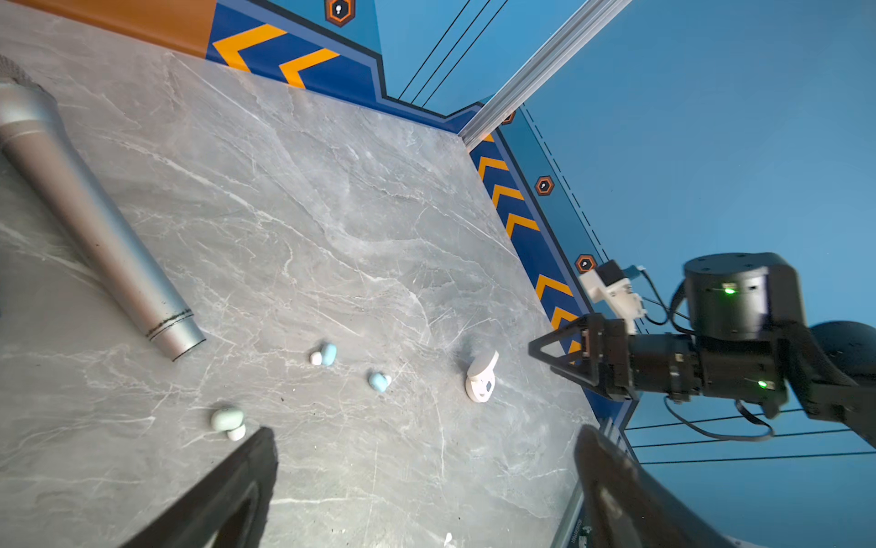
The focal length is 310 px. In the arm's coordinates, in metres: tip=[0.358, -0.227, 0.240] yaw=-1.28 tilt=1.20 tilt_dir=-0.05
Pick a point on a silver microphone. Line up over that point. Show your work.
Silver microphone: pixel (95, 223)
Spot straight below the gripper: (231, 478)
Error right in the image ≈ -0.141 m
Error up in the image ≈ 0.139 m
Image right, in the arm's axes = (cos(yaw), sin(yaw)) = (cos(-1.28), sin(-1.28)) = (0.287, -0.958)
Image up, in the arm's axes = (-sin(yaw), cos(yaw)) = (0.958, 0.287)
Move = error right · image right + error up · image up = -0.141 · (0.287, -0.958) + 0.139 · (0.958, 0.287) = (0.093, 0.175) m
New position = tip + move = (0.358, -0.227) + (0.093, 0.175) = (0.451, -0.052) m
Length of the move = √(0.093² + 0.175²) = 0.198 m
Lined up already (within 0.02 m)? 0.198 ≥ 0.02, so no
